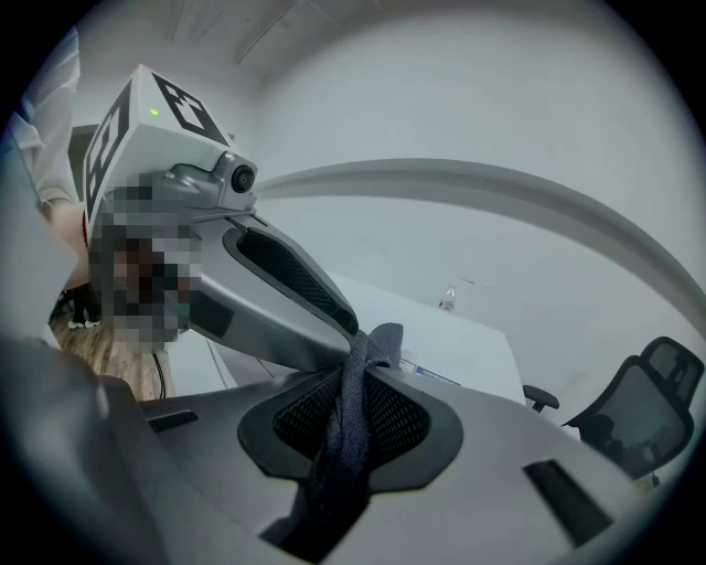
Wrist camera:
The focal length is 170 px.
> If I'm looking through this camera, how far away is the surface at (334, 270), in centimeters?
118.8 cm
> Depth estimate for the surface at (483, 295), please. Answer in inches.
26.8 in
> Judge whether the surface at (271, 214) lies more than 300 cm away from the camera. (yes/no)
no
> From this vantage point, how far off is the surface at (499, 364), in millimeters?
147 mm
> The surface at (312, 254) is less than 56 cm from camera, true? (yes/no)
no
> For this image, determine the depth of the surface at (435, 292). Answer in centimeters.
81.8 cm
